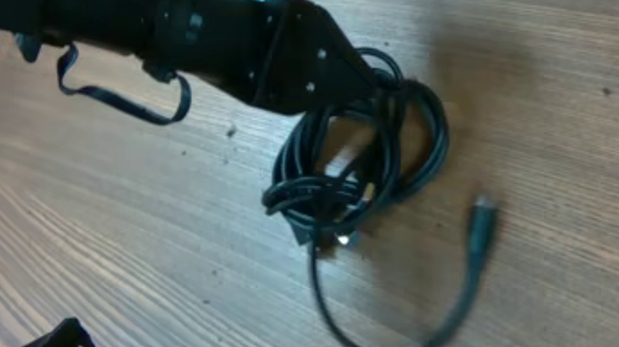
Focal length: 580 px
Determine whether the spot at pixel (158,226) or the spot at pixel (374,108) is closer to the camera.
the spot at pixel (374,108)
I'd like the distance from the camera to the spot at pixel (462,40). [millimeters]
394 mm
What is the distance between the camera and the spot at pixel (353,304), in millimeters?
382 mm
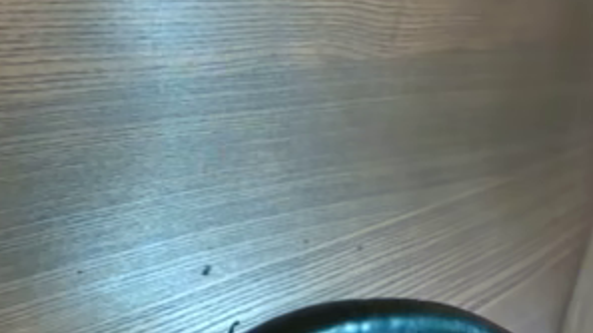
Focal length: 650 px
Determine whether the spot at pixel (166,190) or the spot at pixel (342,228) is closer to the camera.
the spot at pixel (166,190)
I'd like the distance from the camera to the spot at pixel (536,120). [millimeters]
612 mm
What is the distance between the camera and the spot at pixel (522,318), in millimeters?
756 mm
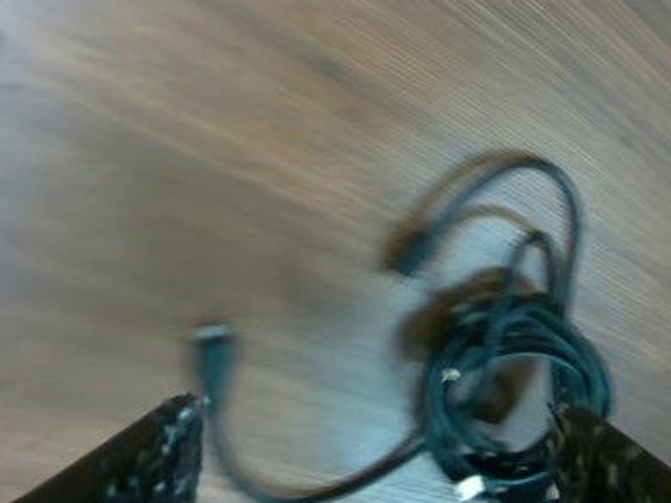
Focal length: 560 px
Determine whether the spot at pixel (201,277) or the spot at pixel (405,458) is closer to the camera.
the spot at pixel (201,277)
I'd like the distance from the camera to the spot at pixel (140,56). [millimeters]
205 mm
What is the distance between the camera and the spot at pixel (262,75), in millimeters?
218 mm
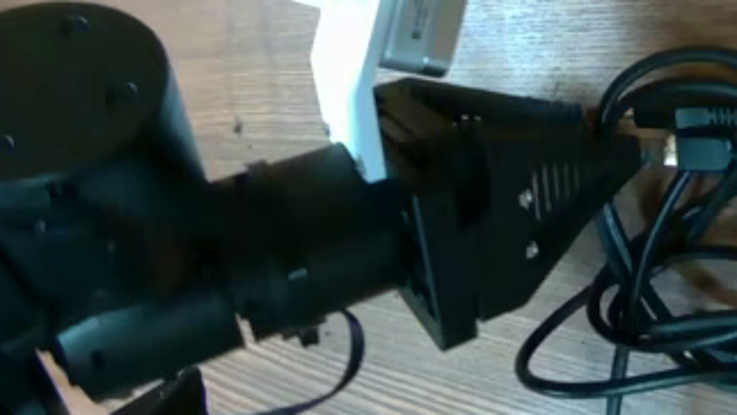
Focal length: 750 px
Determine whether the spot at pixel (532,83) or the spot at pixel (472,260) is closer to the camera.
the spot at pixel (472,260)
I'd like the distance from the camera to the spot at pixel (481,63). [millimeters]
345 mm
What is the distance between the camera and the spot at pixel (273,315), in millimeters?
239 mm
